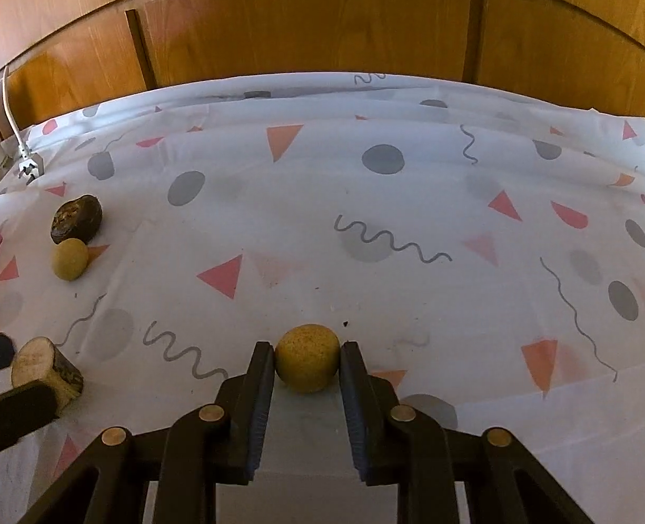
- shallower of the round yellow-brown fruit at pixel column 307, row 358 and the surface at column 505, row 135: The round yellow-brown fruit at pixel column 307, row 358
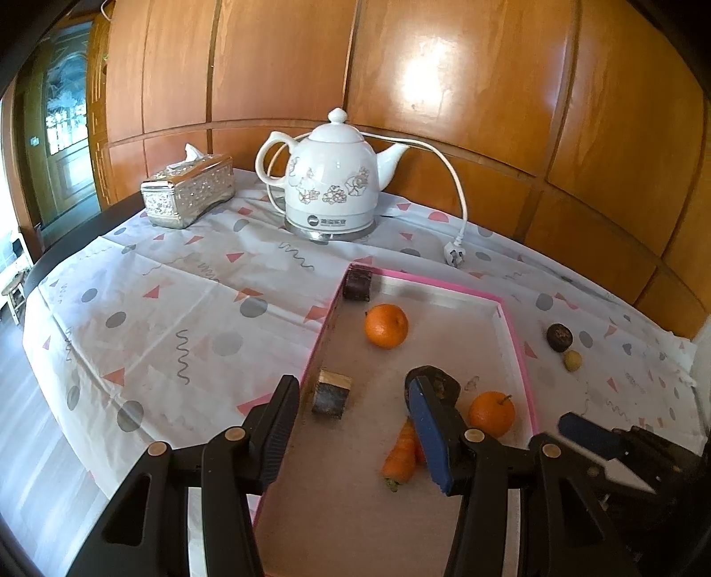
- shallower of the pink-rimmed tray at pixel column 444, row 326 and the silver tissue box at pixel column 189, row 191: The pink-rimmed tray
